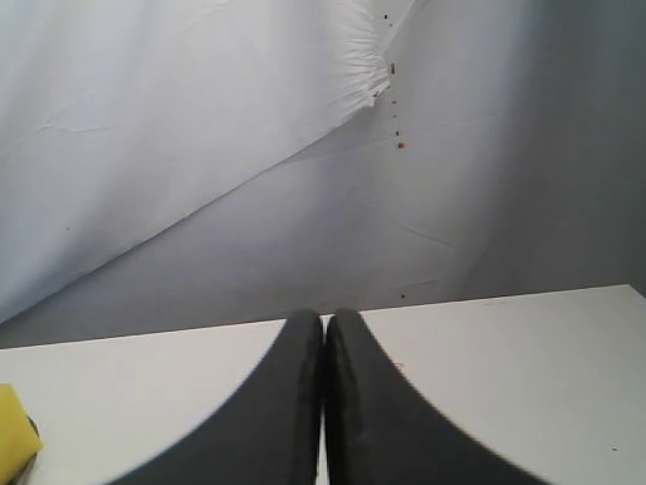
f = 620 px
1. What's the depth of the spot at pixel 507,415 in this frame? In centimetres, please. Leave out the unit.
52.6
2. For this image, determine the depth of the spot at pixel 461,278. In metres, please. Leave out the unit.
0.948
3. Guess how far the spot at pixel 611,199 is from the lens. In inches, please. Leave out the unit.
35.7
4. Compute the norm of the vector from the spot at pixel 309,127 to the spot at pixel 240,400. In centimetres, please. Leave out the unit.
76.5
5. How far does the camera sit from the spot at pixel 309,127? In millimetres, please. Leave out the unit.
832
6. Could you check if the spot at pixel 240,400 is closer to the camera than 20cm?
Yes
